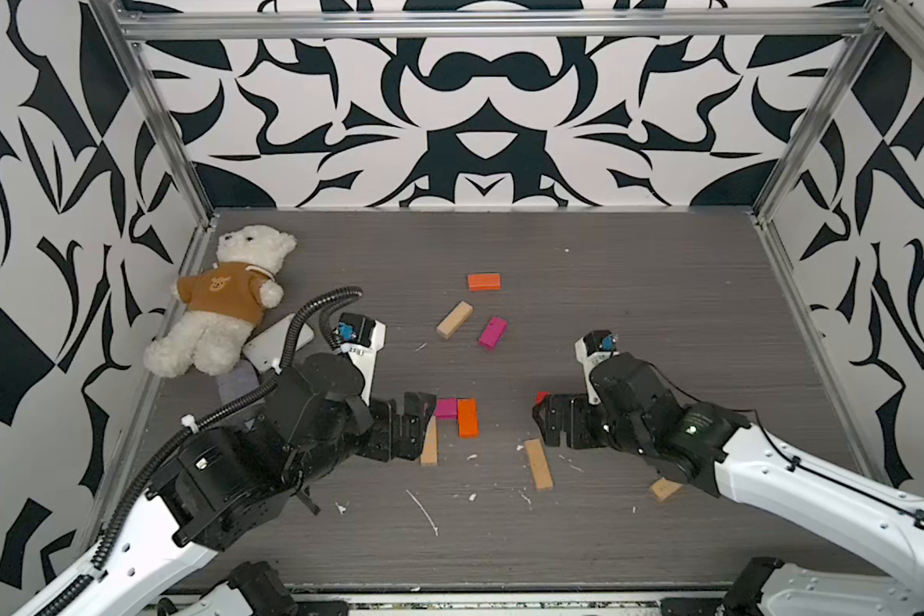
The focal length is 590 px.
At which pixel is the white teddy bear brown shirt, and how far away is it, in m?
(221, 301), 0.997 m
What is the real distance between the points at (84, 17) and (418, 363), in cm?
74.2
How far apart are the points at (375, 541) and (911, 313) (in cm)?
85.3
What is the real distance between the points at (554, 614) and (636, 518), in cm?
17.9
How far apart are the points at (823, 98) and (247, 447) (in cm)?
109.1
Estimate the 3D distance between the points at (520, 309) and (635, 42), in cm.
50.2
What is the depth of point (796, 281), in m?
1.190
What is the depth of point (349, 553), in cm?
82.6
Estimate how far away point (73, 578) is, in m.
0.428
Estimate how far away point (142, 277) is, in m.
1.034
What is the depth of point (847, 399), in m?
1.031
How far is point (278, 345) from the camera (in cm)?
100.8
